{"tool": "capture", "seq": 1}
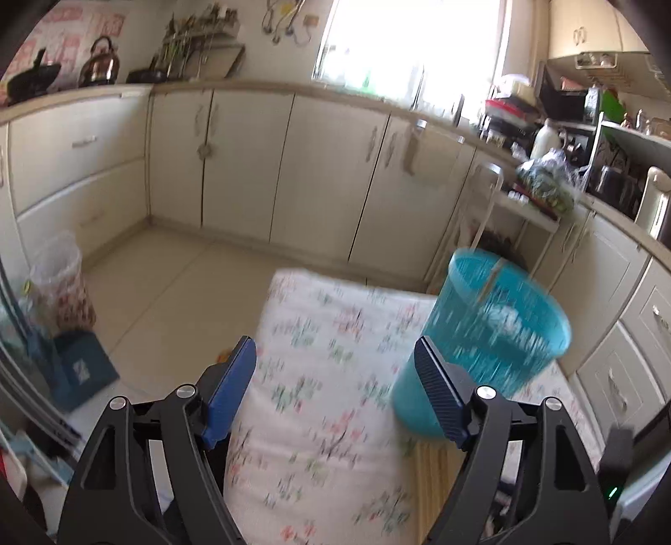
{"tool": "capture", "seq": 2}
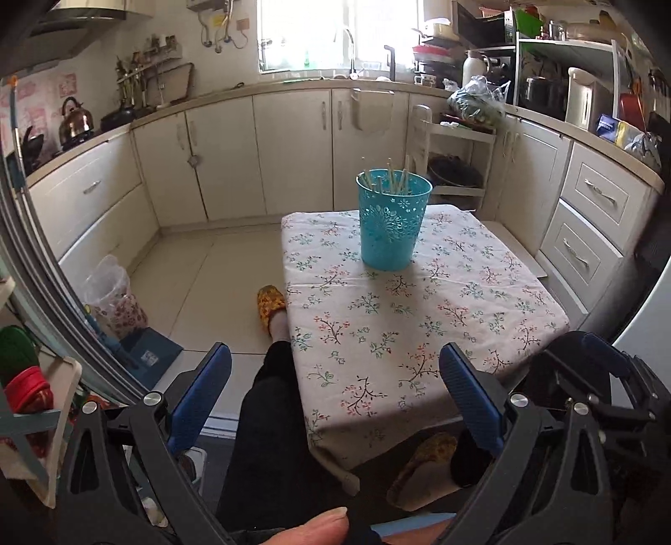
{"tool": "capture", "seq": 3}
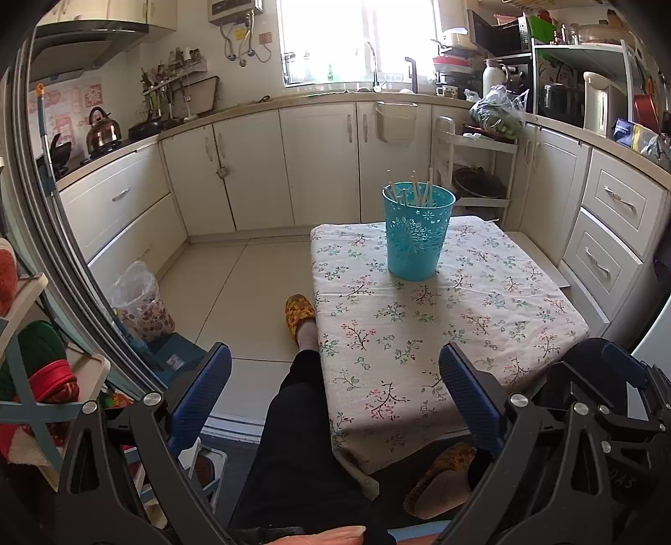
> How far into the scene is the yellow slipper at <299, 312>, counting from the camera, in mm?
865 mm
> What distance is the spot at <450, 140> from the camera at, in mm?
862 mm
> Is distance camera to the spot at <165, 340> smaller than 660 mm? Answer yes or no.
no
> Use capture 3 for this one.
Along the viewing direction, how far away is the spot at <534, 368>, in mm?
279 mm
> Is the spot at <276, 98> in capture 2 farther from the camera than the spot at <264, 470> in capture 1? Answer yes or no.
yes
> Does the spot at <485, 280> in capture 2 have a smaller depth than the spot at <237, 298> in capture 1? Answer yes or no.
yes
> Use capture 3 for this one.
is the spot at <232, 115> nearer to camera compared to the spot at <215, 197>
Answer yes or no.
yes
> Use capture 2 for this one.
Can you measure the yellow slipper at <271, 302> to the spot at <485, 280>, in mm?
653 mm
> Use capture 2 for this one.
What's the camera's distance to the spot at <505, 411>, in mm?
60 mm
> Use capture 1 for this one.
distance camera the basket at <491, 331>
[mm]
134 mm
